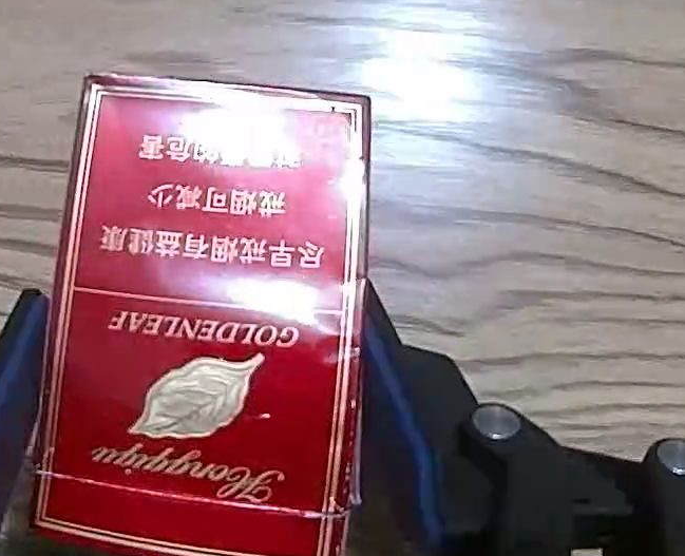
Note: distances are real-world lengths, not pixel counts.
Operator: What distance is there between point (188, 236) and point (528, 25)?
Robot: Point (528, 25) lies at a distance from point (188, 236) of about 9.8 centimetres.
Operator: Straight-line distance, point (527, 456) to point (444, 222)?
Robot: The 3D distance between point (527, 456) and point (444, 222) comes to 6.7 centimetres.
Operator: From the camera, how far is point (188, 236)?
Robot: Relative to the camera, point (188, 236) sits at a depth of 10.8 centimetres.
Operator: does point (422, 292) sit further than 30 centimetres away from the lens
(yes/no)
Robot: No.
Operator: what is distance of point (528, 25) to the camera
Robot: The depth of point (528, 25) is 14.6 centimetres.
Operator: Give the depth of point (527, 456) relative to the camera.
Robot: From the viewpoint of this photo, point (527, 456) is 8.2 centimetres away.
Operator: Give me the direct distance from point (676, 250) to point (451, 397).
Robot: distance from point (676, 250) to point (451, 397) is roughly 7.7 centimetres
